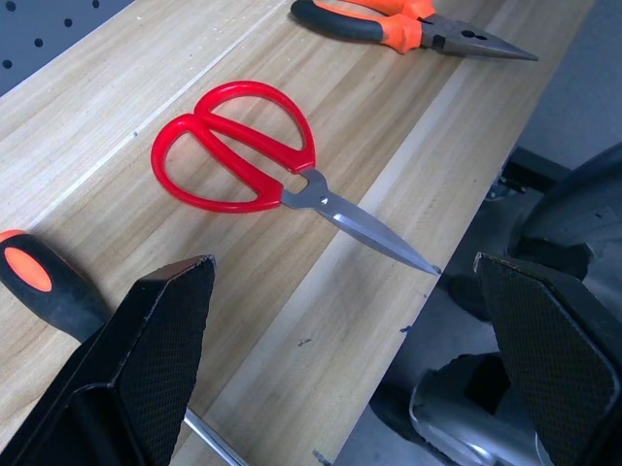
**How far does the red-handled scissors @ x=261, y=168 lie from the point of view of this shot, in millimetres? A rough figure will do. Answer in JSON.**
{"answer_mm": 213}

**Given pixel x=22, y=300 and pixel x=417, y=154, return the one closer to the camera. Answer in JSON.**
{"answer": "pixel x=22, y=300"}

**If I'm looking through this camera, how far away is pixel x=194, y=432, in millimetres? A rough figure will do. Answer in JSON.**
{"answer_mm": 154}

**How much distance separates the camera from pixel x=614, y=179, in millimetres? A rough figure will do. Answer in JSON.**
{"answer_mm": 350}

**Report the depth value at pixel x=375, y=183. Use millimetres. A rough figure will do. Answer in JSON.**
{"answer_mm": 206}

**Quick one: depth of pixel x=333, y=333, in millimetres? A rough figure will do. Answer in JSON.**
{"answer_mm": 171}

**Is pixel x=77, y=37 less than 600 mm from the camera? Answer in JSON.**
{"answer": true}

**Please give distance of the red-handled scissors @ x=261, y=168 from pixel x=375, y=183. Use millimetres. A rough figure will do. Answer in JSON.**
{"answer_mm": 63}

